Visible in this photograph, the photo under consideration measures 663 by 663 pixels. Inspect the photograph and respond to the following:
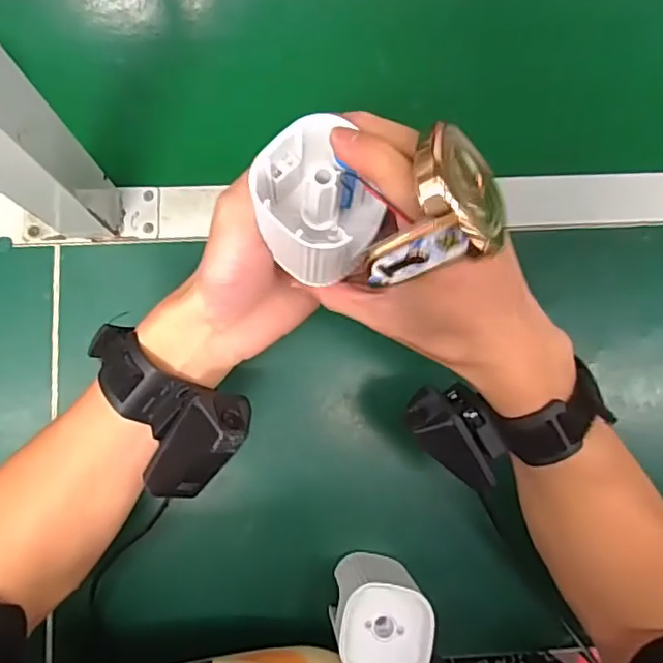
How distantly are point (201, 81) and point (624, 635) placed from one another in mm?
474

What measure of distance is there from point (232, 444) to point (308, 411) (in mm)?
180

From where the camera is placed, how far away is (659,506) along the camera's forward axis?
378mm

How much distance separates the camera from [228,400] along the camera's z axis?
30.9 centimetres

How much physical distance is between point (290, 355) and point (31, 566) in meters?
0.22

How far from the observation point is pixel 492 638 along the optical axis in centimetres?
47.9

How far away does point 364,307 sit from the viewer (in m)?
0.31

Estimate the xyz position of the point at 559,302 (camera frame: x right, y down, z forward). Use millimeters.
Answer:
(168, -27, 470)

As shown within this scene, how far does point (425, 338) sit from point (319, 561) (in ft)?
0.74

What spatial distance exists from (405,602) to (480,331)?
193 mm

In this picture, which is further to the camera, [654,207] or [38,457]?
[654,207]

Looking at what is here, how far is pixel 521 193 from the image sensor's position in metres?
0.51

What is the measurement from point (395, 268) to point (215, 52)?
0.33 m

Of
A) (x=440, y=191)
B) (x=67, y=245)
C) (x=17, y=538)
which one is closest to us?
(x=440, y=191)

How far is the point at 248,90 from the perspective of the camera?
47.4cm

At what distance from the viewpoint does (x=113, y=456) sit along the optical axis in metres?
0.34

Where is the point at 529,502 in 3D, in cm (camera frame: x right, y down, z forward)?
(11.5, 9.7, 38.5)

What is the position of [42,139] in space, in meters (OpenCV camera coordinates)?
(-0.145, -0.098, 0.282)

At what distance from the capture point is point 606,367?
479mm

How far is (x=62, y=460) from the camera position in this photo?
1.096 feet

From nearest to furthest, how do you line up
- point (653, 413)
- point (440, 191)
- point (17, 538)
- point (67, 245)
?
point (440, 191)
point (17, 538)
point (67, 245)
point (653, 413)

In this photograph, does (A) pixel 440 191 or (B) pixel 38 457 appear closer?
(A) pixel 440 191
